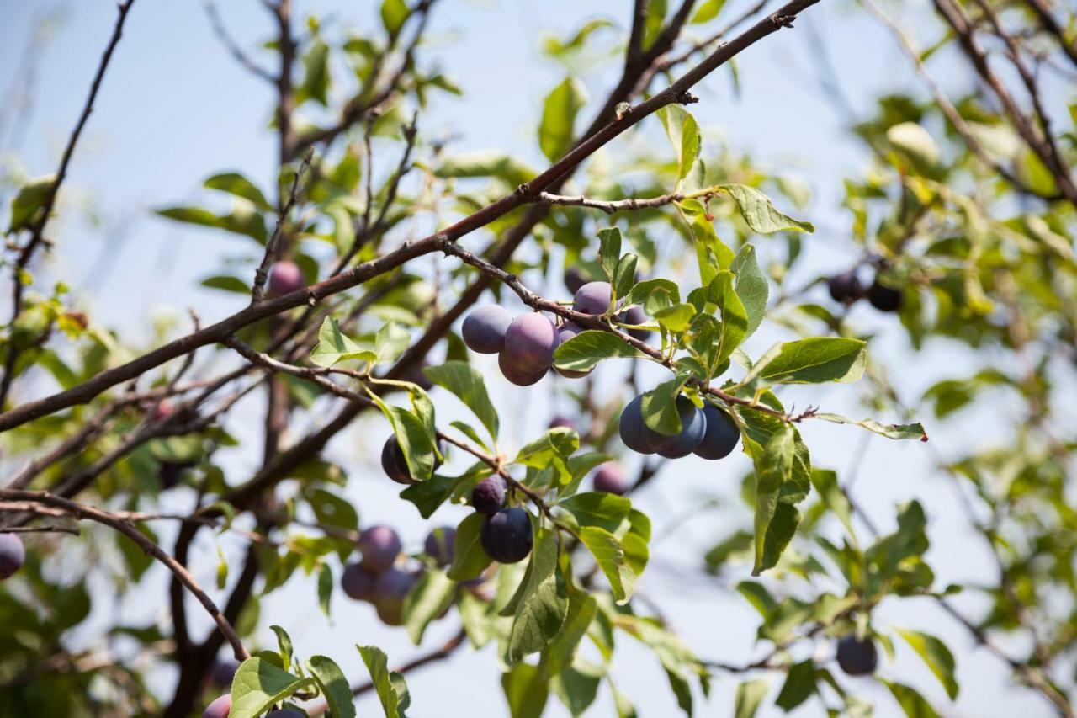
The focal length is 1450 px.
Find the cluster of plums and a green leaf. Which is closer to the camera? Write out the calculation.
Cluster of plums: pixel (537, 333), depth ~ 69.4 cm
Green leaf: pixel (770, 487), depth ~ 62.9 cm
Comparison: 62.9 < 69.4
Closer to the camera: green leaf
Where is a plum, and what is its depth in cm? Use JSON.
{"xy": [683, 436], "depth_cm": 66.7}
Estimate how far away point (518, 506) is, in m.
0.799
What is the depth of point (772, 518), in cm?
66.2
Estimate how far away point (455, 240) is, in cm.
70.8
